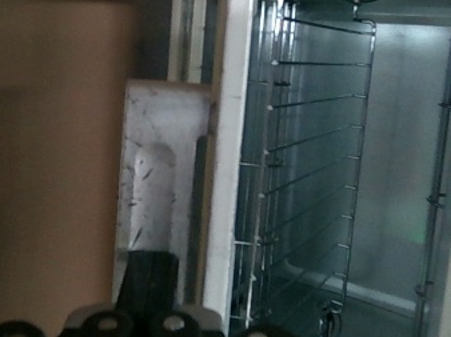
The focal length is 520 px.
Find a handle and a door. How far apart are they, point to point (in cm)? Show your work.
Handle: at (154, 163), depth ~ 16.1 cm
Door: at (235, 44), depth ~ 14.2 cm
Gap in the image plane ~ 4.2 cm
Depth gap = 16.1 - 14.2 = 1.9 cm
Straight-line distance = sqrt(gap in the image plane**2 + depth gap**2) = sqrt(4.2**2 + 1.9**2) = 4.6 cm
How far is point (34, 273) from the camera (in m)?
0.272
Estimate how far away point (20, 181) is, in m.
0.257
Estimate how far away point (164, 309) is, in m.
0.116
